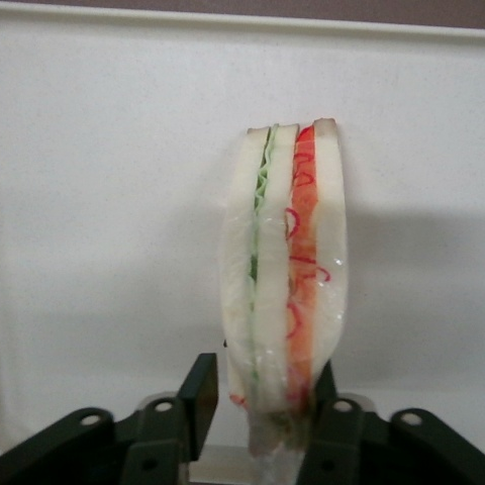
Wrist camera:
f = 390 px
the tray at (90, 202) sideways distance from gripper: left 4.0 inches
